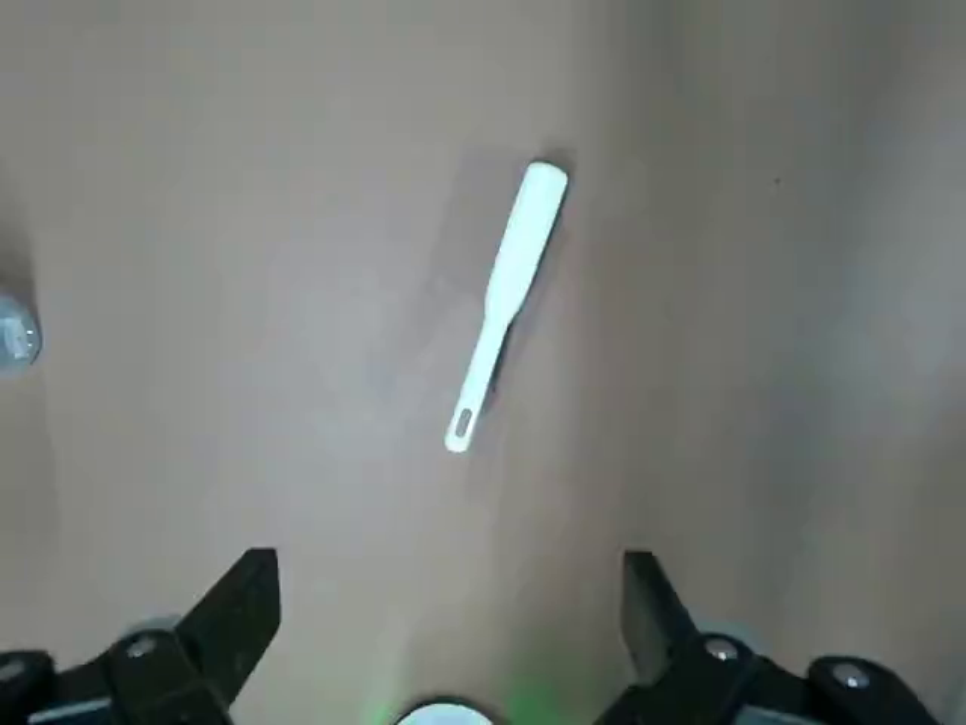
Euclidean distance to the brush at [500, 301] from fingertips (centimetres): 41.0
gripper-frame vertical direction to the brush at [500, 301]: up
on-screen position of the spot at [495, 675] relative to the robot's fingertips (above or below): below
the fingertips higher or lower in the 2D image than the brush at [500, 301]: lower
